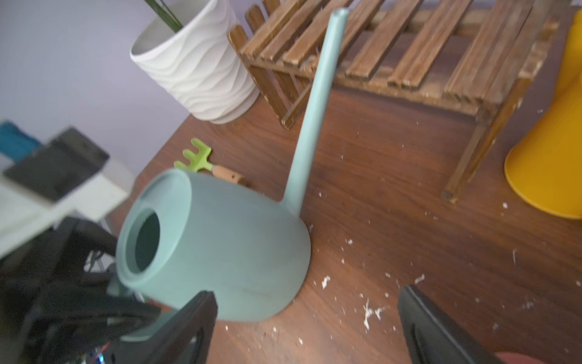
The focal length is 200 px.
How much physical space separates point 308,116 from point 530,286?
255 millimetres

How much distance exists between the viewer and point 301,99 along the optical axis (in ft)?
1.250

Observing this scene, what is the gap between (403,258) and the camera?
0.760ft

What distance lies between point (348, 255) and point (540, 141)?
0.681 ft

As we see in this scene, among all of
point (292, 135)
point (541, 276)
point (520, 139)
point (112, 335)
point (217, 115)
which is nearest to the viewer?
point (112, 335)

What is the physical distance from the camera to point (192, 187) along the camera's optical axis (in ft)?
0.493

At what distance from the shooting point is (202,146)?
1.443 feet

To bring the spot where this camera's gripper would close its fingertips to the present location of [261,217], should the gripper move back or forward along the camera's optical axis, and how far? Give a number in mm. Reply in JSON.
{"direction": "forward", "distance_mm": 101}

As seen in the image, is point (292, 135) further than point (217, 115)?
No

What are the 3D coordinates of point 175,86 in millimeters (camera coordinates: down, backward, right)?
(-171, -385, -239)

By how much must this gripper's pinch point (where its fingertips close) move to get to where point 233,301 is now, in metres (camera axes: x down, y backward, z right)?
(0.049, -0.087, -0.061)

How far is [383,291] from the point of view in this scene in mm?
226

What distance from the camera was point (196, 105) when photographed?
426 mm

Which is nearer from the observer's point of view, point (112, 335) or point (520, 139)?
point (112, 335)

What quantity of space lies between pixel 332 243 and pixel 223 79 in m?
0.355

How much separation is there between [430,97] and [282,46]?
169 mm

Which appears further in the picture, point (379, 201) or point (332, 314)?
point (379, 201)

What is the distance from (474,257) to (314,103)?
21.9 cm

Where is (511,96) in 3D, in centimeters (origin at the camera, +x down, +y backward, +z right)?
(-4.7, -11.6, 12.1)

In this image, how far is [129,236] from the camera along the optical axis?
16.2cm

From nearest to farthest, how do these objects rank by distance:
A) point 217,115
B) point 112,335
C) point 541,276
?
point 112,335 < point 541,276 < point 217,115

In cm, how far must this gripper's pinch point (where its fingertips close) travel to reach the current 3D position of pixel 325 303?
17.1

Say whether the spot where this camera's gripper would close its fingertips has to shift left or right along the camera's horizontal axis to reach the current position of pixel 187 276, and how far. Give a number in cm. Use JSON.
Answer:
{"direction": "left", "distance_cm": 8.2}

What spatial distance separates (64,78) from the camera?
1.349 ft

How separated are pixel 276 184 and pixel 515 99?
28.1 centimetres

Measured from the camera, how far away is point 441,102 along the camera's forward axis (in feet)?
0.480

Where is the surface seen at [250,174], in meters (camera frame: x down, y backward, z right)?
(-0.015, -0.372, -0.092)
